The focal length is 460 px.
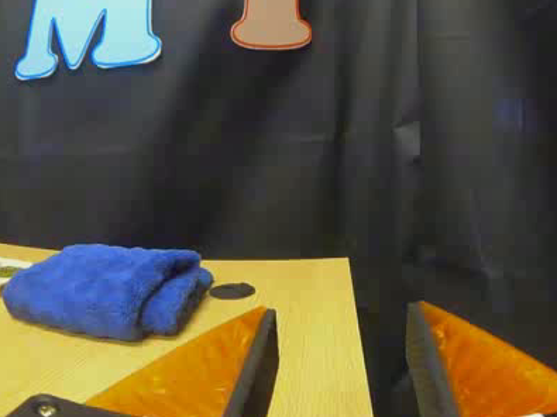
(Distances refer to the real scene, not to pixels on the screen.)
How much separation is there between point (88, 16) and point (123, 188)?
34.2 cm

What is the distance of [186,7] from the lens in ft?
2.176

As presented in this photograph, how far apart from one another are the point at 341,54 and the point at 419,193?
279 millimetres

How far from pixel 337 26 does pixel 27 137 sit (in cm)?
58.3

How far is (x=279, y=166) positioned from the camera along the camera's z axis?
69.5cm

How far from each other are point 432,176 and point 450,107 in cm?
12.6

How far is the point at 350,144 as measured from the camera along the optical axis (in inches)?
27.22

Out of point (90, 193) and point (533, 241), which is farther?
point (90, 193)

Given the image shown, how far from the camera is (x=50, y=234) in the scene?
764 millimetres

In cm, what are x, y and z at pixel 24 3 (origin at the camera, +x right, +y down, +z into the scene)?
(-50.1, -40.6, 69.7)

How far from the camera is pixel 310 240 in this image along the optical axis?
718 millimetres

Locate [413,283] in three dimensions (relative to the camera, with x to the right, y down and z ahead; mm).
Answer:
(213, 146, 721)

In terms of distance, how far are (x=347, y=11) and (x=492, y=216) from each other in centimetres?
42.3

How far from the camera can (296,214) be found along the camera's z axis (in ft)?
2.324

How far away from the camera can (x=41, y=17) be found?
0.694 metres

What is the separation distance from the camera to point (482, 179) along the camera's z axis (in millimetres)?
612

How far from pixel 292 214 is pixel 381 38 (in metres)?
0.339

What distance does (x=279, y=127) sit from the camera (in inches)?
27.03

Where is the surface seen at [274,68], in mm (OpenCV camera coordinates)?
(-10, -242, 670)
